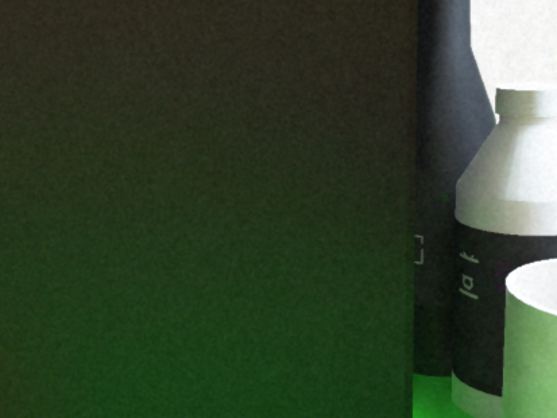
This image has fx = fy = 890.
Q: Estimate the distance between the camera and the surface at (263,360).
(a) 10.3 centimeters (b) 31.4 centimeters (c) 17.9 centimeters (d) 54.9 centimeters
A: b
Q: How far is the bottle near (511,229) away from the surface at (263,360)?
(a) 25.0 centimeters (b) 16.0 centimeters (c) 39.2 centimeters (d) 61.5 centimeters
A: b
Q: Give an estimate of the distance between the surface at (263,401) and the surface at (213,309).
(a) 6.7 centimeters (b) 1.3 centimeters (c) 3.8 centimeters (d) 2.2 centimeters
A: c
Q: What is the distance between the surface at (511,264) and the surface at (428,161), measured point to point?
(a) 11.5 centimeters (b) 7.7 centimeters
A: b
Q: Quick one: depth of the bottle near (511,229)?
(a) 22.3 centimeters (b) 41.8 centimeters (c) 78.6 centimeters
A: b
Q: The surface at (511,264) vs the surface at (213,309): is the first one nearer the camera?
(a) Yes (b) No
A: b
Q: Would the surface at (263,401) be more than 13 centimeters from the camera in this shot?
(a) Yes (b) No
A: a
